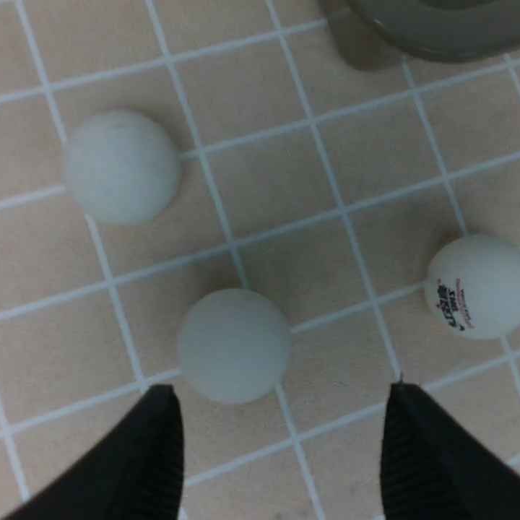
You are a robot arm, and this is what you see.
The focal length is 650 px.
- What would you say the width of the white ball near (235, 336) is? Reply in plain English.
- About 38 millimetres, judging by the image.
